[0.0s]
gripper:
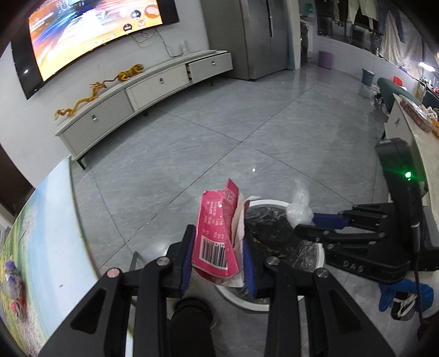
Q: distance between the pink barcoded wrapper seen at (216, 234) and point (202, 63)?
1659 mm
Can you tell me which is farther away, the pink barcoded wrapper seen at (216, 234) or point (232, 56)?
point (232, 56)
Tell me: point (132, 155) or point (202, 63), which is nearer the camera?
point (132, 155)
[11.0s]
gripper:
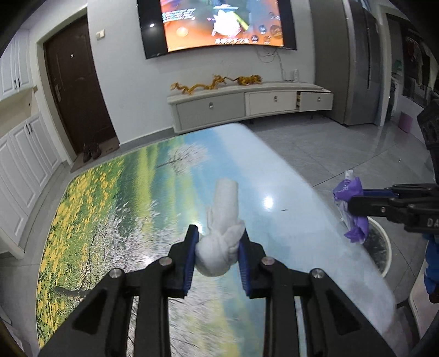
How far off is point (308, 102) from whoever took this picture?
1420 mm
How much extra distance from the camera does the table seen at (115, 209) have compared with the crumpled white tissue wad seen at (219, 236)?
179 mm
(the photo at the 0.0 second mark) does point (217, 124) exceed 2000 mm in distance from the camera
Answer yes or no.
no
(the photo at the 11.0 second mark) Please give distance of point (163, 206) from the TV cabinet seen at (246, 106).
1357 mm
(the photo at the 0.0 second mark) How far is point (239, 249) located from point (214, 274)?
22 mm
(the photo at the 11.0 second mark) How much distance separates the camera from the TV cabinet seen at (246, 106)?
1362 mm
